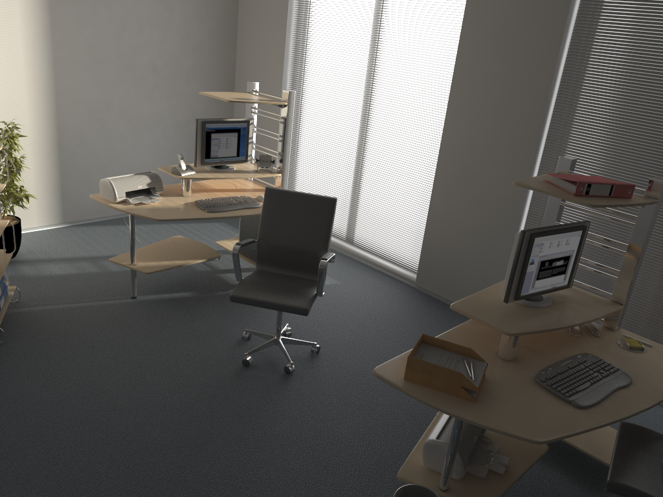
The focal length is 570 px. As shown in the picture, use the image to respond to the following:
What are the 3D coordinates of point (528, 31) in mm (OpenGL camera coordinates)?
(1368, 1507, -3983)

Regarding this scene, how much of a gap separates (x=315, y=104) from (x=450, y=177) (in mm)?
1726

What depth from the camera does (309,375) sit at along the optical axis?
12.0 feet

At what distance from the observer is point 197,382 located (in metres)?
3.47

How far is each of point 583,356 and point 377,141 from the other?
311cm

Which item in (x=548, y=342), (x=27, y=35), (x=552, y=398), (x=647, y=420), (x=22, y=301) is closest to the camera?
(x=552, y=398)

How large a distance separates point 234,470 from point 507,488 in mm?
1296

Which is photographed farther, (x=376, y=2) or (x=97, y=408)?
(x=376, y=2)

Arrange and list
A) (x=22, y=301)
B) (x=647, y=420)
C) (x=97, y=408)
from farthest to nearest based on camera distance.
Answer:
(x=22, y=301) > (x=647, y=420) > (x=97, y=408)

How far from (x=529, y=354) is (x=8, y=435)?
262 cm

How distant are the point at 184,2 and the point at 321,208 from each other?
3.21 meters

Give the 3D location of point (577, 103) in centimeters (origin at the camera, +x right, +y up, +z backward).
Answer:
(168, 99, -391)

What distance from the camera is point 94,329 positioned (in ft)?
12.8

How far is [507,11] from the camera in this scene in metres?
4.06

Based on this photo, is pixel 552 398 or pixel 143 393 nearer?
pixel 552 398

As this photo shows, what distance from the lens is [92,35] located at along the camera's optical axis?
5162mm

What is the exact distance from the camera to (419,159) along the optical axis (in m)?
4.91

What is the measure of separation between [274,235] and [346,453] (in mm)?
1468

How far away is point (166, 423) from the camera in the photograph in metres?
3.10

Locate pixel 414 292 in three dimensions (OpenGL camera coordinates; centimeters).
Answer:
(72, -39, -501)

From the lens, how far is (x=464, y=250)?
468cm

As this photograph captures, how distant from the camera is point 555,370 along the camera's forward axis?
8.56 ft

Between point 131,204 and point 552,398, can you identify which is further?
point 131,204
